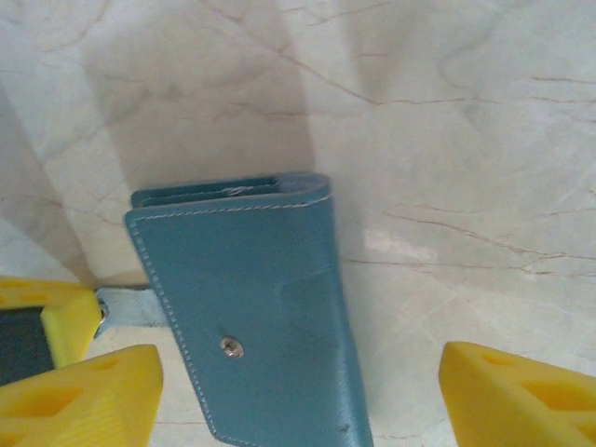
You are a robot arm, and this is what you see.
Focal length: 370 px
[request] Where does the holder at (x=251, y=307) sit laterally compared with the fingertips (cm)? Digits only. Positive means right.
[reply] -1.5
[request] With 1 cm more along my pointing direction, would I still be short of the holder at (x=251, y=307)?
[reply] Yep.
